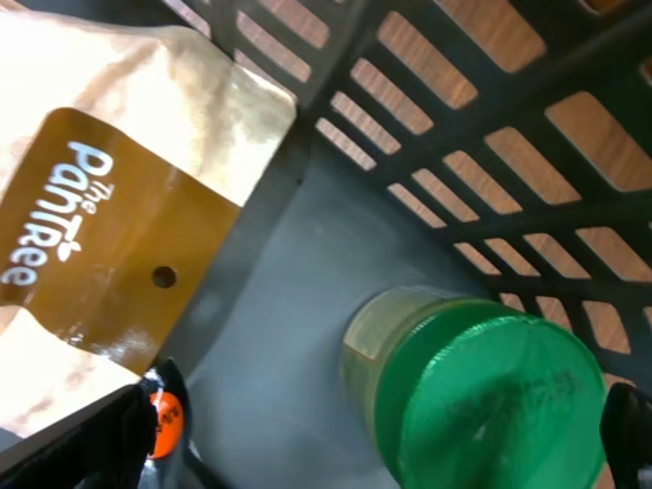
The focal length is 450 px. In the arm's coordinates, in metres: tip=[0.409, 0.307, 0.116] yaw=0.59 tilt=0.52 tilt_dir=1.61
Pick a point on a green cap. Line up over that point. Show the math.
Green cap: at (493, 388)
Spot straight below the gripper: (306, 324)
Gap right in the picture ≈ 0.033 m
Gap up in the picture ≈ -0.001 m
Picture right, in the arm's axes = (cos(yaw), sin(yaw)) = (cos(0.59), sin(0.59)) = (0.831, 0.556)
Picture up, in the arm's axes = (-sin(yaw), cos(yaw)) = (-0.556, 0.831)
Move = gap right × picture right + gap up × picture up = 0.033 × (0.831, 0.556) + (-0.001) × (-0.556, 0.831) = (0.028, 0.018) m
Goal = tip + move = (0.409, 0.307) + (0.028, 0.018) = (0.437, 0.325) m
Length of the move = √(0.028² + 0.018²) = 0.033 m
Lined up to begin with (within 0.02 m)? 0.033 ≥ 0.02, so no
